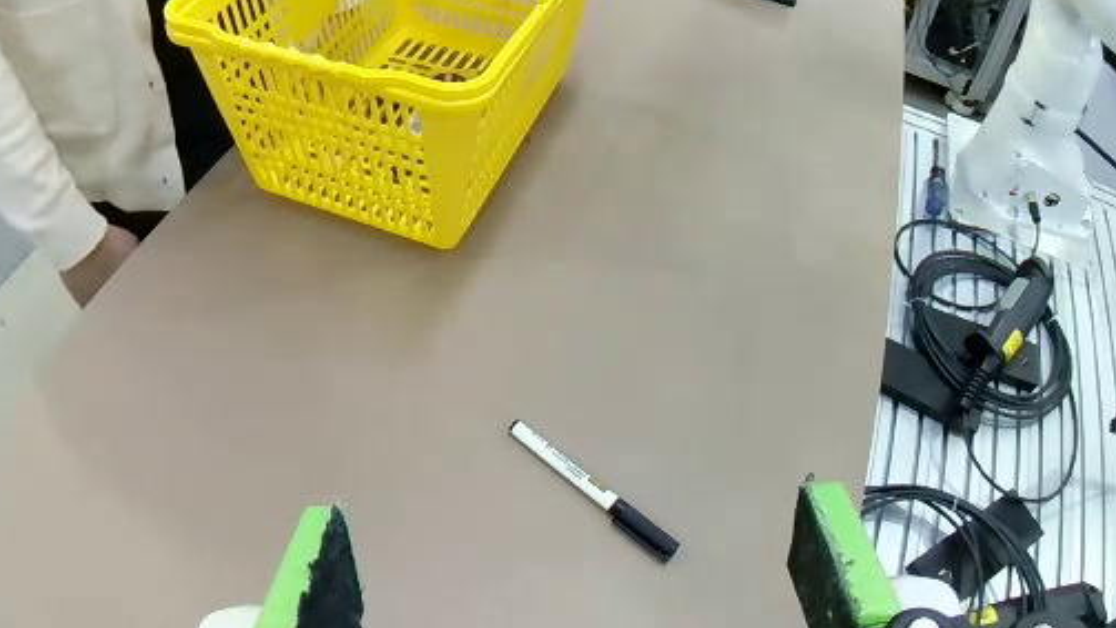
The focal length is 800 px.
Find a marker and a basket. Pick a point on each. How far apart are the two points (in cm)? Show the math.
Marker: pixel (628, 520), depth ≈ 49.0 cm
Basket: pixel (378, 92), depth ≈ 48.2 cm
Offset in the image plane ≈ 31.1 cm
Depth offset = 49.0 - 48.2 = 0.8 cm
Distance = sqrt(offset in the image plane^2 + depth offset^2) = sqrt(31.1^2 + 0.8^2) = 31.1 cm
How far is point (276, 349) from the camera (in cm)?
56.2
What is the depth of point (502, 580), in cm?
46.8
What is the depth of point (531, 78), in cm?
62.9
